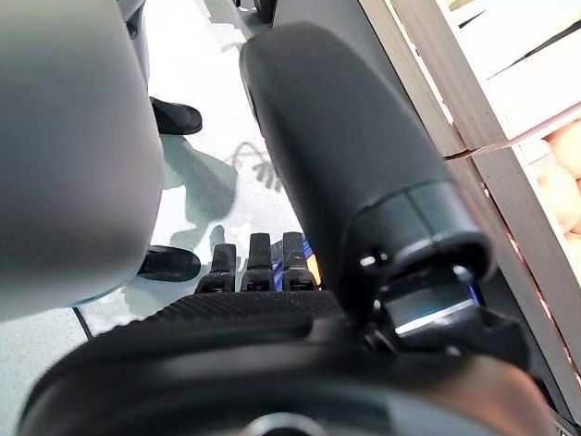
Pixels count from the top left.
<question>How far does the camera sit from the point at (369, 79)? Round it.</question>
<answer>0.07 m</answer>
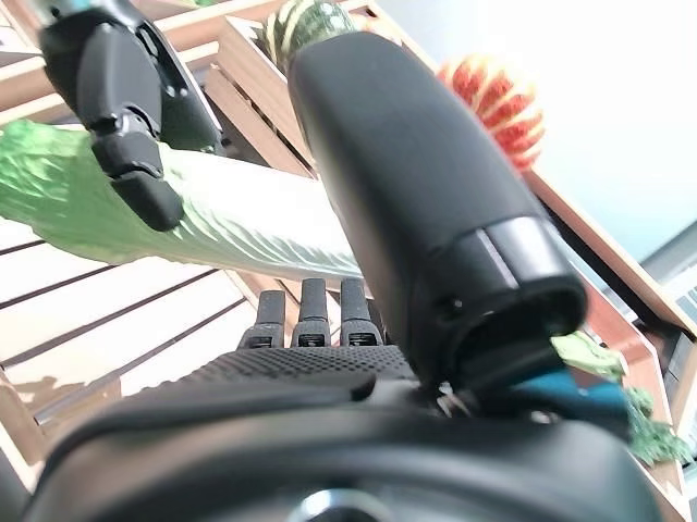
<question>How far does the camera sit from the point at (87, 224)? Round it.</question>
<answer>0.21 m</answer>
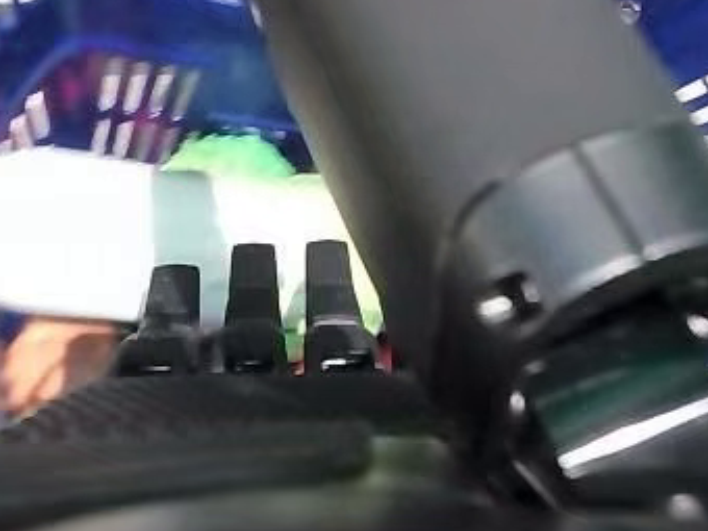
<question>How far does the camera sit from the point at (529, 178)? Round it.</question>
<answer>0.05 m</answer>
